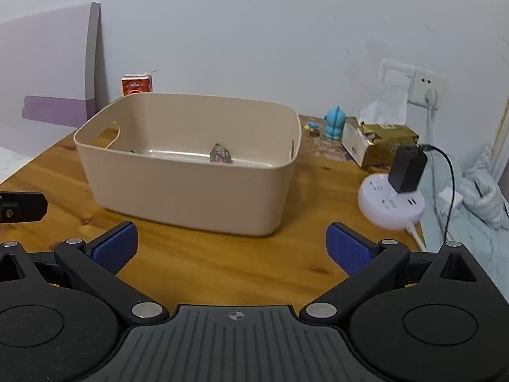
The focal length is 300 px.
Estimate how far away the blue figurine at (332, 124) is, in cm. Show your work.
Actual span ~ 7.0 cm
Opposite edges: (330, 138), (337, 106)
Span in pixels = sqrt((337 - 330)**2 + (138 - 106)**2) = 33 px
Distance = focal length * actual span / span in pixels = 300 * 7.0 / 33 = 63.6 cm
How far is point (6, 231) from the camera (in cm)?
34.2
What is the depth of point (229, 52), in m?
0.708
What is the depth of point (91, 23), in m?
0.727
